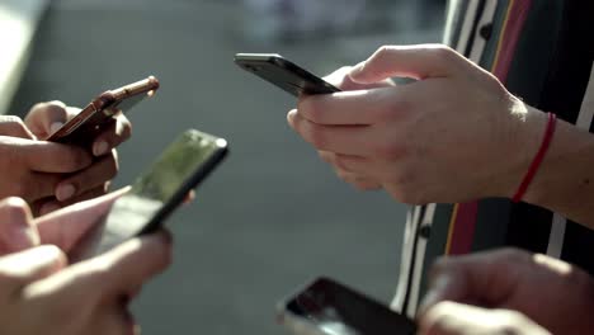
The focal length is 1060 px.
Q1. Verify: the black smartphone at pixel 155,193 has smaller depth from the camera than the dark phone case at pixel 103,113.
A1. yes

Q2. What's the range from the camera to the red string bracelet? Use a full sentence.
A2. The distance from the camera to the red string bracelet comes out to 0.70 m.

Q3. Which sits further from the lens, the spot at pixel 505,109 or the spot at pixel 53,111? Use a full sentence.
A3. Between the spot at pixel 53,111 and the spot at pixel 505,109, the greater distance from the camera belongs to the spot at pixel 53,111.

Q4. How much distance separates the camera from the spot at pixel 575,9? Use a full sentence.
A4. The camera is separated from the spot at pixel 575,9 by 0.75 m.

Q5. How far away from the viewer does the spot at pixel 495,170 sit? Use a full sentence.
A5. Looking through the camera, the spot at pixel 495,170 is about 0.71 m away.

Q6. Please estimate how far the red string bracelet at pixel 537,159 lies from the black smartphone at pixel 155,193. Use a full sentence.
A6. The 3D distance between the red string bracelet at pixel 537,159 and the black smartphone at pixel 155,193 comes to 0.26 m.

